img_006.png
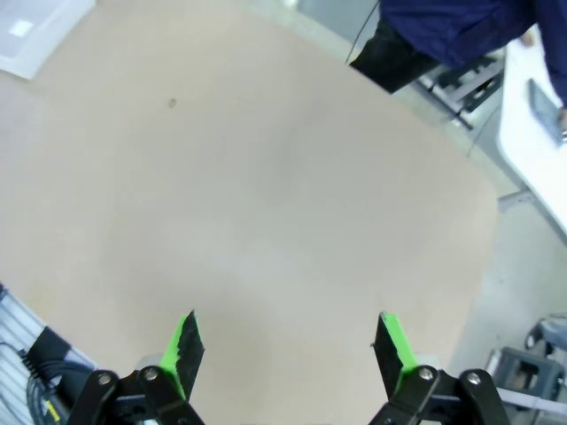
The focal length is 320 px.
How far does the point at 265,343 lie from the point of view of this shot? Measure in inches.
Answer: 15.7 in
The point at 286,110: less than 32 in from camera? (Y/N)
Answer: Y
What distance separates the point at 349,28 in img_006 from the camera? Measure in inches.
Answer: 64.0 in
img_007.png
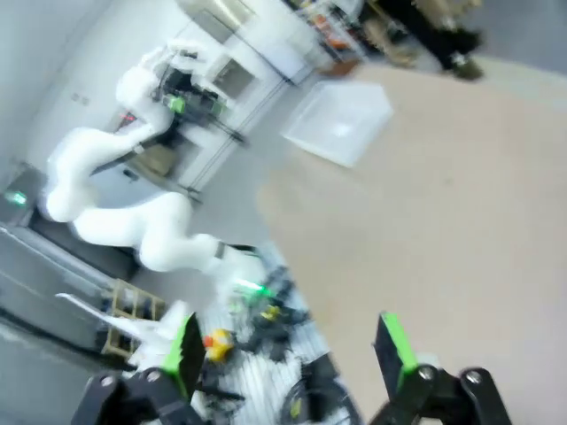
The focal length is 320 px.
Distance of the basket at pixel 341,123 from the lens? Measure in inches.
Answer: 34.0 in
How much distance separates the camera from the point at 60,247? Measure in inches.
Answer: 152.8 in
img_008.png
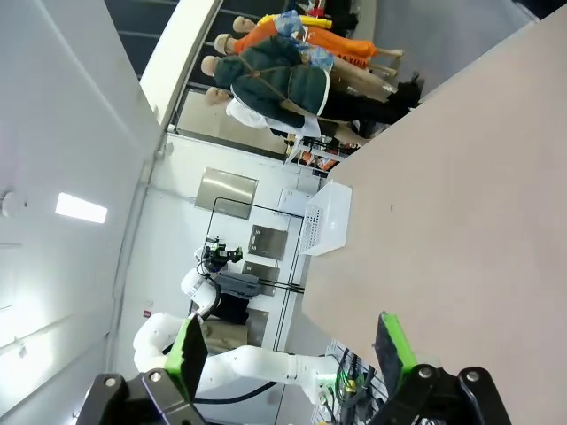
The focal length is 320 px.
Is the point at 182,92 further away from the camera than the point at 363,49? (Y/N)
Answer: Y
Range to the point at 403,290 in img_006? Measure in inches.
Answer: 18.2 in
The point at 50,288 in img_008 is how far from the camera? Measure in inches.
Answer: 82.9 in
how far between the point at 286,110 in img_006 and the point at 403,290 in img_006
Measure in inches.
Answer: 12.8 in
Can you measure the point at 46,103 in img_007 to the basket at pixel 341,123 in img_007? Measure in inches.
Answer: 153.5 in
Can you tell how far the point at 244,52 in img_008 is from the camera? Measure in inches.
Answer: 77.9 in
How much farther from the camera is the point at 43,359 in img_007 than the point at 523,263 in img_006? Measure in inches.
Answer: 19.5 in
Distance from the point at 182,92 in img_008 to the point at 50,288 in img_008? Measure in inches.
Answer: 128.0 in
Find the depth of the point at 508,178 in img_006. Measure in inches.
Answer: 74.4 in
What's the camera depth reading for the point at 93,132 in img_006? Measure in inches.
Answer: 15.2 in
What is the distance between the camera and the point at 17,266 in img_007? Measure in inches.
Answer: 108.7 in
